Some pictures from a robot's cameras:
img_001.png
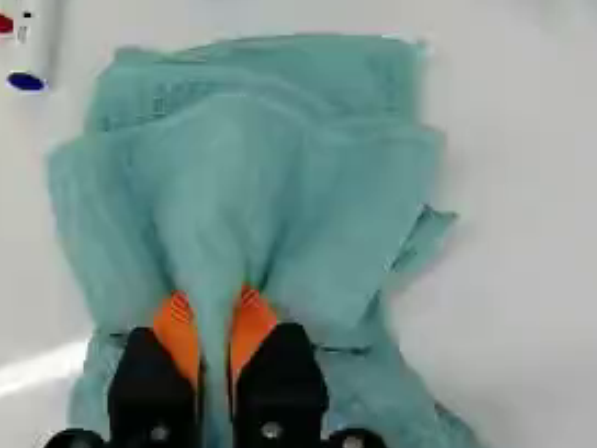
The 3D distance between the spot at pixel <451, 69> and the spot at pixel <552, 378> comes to 131 mm.
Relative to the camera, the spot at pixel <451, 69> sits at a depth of 242 mm.
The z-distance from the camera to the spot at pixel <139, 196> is 175 mm.
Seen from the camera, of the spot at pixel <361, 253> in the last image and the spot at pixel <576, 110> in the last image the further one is the spot at pixel <576, 110> in the last image.
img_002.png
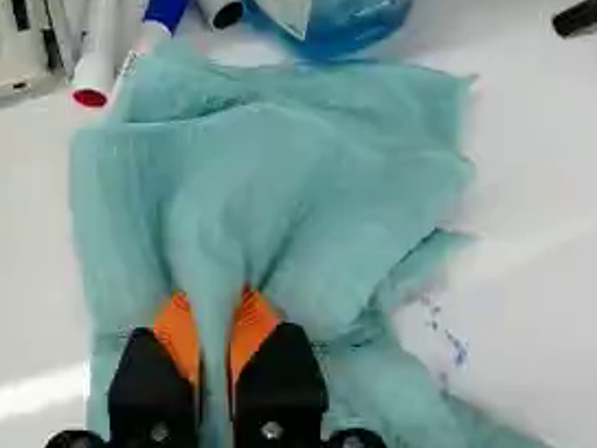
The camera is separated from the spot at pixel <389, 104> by 212 mm.
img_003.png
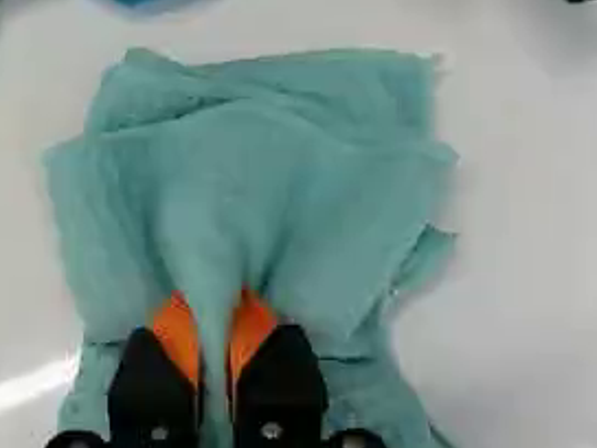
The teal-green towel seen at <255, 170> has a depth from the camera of 186 mm.
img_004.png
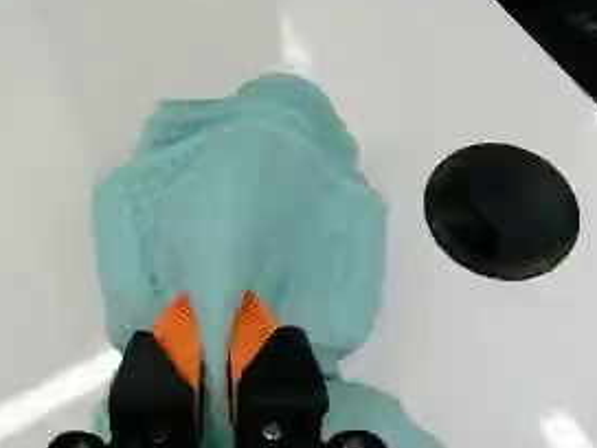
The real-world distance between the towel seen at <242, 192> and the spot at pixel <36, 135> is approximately 243 mm.
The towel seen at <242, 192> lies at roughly 185 mm from the camera.
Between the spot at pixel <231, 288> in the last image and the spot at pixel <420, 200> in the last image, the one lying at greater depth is the spot at pixel <420, 200> in the last image.
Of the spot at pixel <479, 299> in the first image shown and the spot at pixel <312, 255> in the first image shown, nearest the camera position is the spot at pixel <312, 255> in the first image shown.
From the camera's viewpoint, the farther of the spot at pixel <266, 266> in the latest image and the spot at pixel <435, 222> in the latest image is the spot at pixel <435, 222> in the latest image.
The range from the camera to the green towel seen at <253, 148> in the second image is 176 mm.
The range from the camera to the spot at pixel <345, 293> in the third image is 191 mm.
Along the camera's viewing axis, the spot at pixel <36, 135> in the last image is 352 mm out.
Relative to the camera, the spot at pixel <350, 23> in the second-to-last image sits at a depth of 246 mm.
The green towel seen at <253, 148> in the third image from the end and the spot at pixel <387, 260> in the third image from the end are 61 mm apart.
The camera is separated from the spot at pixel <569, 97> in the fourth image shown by 377 mm.
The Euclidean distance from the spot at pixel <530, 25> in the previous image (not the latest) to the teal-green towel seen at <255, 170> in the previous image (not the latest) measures 148 mm.
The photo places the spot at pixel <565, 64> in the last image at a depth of 429 mm.
